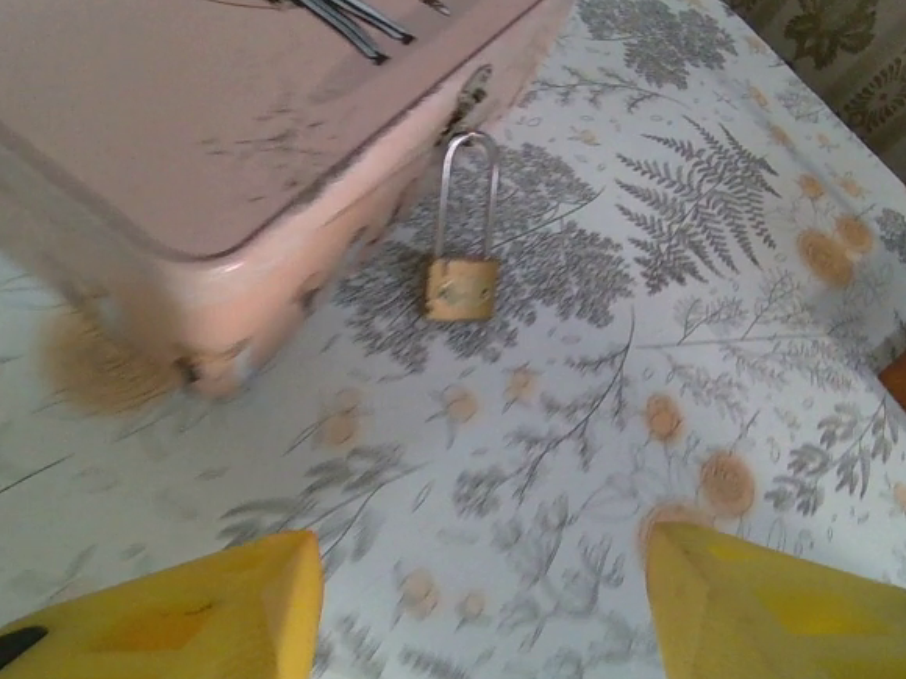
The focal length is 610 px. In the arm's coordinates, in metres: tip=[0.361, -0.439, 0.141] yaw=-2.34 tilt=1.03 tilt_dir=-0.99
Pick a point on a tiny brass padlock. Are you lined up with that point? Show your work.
Tiny brass padlock: at (460, 283)
Where the gripper would land, going straight down: (356, 629)
Error right in the image ~ 0.026 m
Error up in the image ~ 0.121 m
Image right, in the arm's axes = (cos(yaw), sin(yaw)) = (cos(-2.34), sin(-2.34)) = (-0.696, -0.718)
Image up, in the arm's axes = (-sin(yaw), cos(yaw)) = (0.718, -0.696)
Move = error right * image right + error up * image up = 0.026 * (-0.696, -0.718) + 0.121 * (0.718, -0.696) = (0.069, -0.103) m
New position = tip + move = (0.361, -0.439) + (0.069, -0.103) = (0.430, -0.542) m
Distance to move = sqrt(0.069**2 + (-0.103)**2) = 0.124 m
Lined up (within 0.02 m)? 0.124 >= 0.02, so no
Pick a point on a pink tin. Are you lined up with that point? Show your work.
Pink tin: at (203, 135)
Where the gripper would land, going straight down: (356, 629)
Error right in the image ~ -0.062 m
Error up in the image ~ 0.103 m
Image right, in the arm's axes = (cos(yaw), sin(yaw)) = (cos(-2.34), sin(-2.34)) = (-0.696, -0.718)
Image up, in the arm's axes = (-sin(yaw), cos(yaw)) = (0.718, -0.696)
Move = error right * image right + error up * image up = -0.062 * (-0.696, -0.718) + 0.103 * (0.718, -0.696) = (0.117, -0.027) m
New position = tip + move = (0.361, -0.439) + (0.117, -0.027) = (0.478, -0.466) m
Distance to move = sqrt(0.117**2 + (-0.027)**2) = 0.120 m
Lined up (within 0.02 m)? 0.120 >= 0.02, so no
